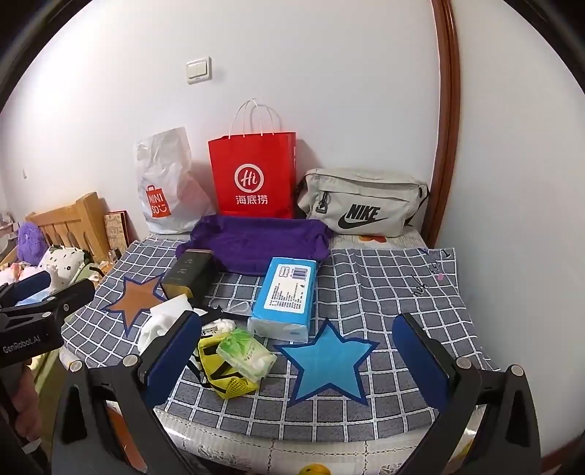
measured depth of the spot at [126, 280] ... 45.9 centimetres
farther item, the spot at [112, 176] vs the green pack located at [246, 354] ... The spot at [112, 176]
the spot at [199, 148] distance from viewpoint ... 66.4 centimetres
less depth (the pouch located at [223, 372] vs the spot at [387, 132]) ... The pouch located at [223, 372]
the blue star located at [329, 362] z distance from camera ... 31.7 centimetres
the spot at [421, 280] distance from viewpoint ... 47.2 centimetres
